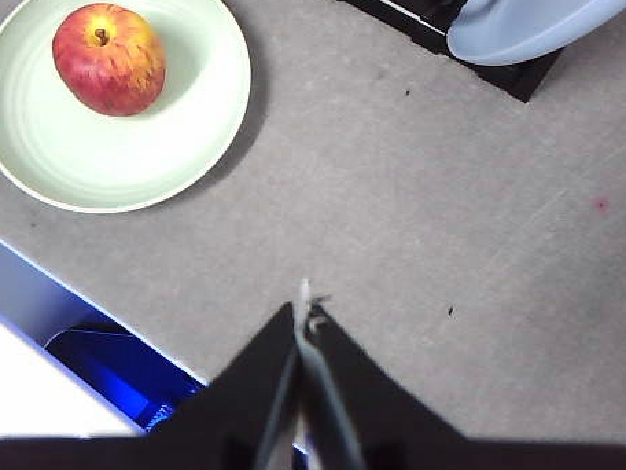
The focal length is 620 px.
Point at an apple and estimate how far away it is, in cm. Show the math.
Position in the image: (107, 52)
Edges: (71, 91), (149, 26)
Span in the image = √((149 - 71)² + (91 - 26)²) = 102 px
Actual span ≈ 6.9 cm
Distance = focal length × actual span / span in the image = 620 × 6.9 / 102 = 41.9 cm
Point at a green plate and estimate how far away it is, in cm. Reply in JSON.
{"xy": [83, 160], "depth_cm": 45.4}
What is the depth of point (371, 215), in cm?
44.4
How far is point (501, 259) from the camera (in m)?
0.432
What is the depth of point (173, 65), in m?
0.481
